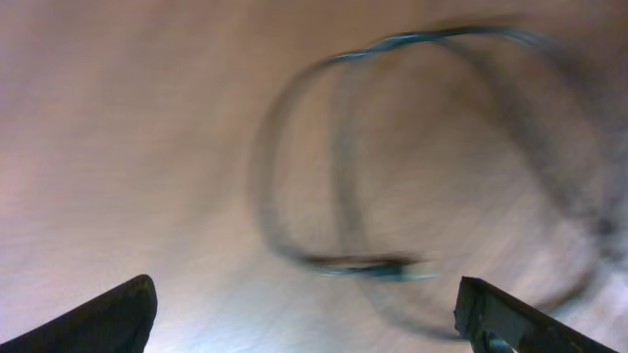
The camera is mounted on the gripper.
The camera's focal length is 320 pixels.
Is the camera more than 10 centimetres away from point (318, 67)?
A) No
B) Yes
B
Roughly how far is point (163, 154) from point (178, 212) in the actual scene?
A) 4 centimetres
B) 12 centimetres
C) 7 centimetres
A
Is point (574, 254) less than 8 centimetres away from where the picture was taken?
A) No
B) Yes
A
